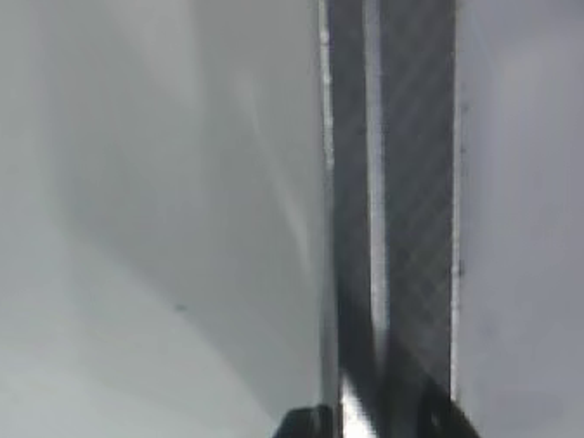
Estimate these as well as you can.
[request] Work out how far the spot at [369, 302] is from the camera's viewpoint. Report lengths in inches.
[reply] The z-distance from the camera to the spot at [369, 302] is 4.7 inches.
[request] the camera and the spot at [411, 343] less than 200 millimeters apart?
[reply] Yep
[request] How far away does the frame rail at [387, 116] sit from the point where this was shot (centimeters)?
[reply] Looking through the camera, the frame rail at [387, 116] is about 11.0 centimeters away.
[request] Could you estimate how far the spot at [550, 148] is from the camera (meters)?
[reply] The spot at [550, 148] has a depth from the camera of 0.111 meters.
